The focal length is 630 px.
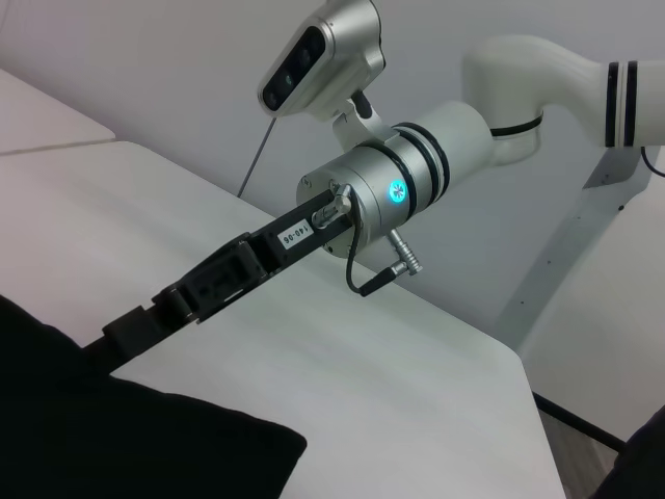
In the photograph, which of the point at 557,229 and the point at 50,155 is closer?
the point at 50,155

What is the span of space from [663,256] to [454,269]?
1.86 meters

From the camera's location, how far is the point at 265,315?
0.56m

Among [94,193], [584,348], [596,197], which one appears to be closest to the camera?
[94,193]

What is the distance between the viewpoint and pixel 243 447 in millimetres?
376

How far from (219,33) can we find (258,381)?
1.740ft

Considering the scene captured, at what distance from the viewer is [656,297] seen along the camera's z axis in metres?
2.41

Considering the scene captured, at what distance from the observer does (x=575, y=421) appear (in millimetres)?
2586

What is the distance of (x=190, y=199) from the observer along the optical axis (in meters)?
0.74

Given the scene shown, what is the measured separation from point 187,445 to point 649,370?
8.391 ft

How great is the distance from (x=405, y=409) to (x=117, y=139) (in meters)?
0.56

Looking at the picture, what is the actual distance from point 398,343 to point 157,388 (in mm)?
308

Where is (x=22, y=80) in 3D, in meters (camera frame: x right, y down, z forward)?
(-0.410, -0.234, 0.865)

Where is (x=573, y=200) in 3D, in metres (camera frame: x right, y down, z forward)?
(0.314, -0.068, 0.808)

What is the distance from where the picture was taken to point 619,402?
8.363 ft

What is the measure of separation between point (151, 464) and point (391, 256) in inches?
22.05

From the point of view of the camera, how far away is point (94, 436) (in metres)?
0.33

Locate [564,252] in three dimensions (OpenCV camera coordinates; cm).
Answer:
(81.0, -0.5, 215.8)

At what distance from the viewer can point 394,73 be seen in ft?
2.63

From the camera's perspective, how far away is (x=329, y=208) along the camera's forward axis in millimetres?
376

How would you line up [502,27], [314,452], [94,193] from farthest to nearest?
[502,27] → [94,193] → [314,452]

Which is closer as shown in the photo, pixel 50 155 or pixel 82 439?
pixel 82 439

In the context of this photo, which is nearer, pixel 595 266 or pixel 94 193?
pixel 94 193
